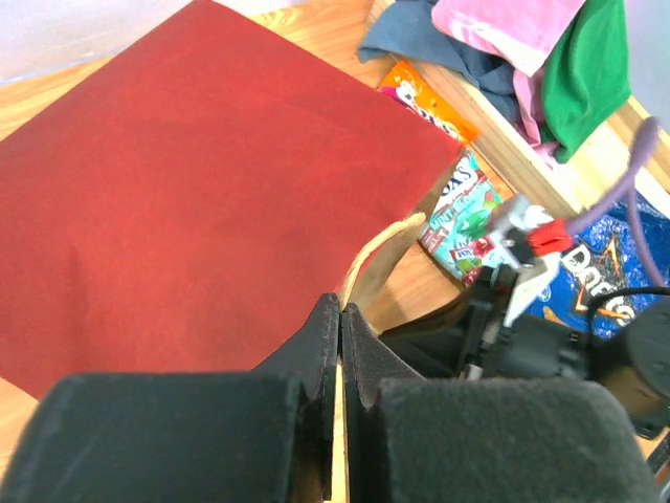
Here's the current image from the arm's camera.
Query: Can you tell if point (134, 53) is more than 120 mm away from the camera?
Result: Yep
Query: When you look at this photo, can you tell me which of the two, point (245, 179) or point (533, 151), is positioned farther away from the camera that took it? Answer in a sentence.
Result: It's point (533, 151).
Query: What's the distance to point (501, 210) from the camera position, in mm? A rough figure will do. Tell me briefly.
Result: 279 mm, roughly.
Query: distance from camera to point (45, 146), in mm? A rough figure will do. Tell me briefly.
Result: Estimated at 236 mm.
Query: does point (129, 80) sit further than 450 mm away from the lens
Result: Nope
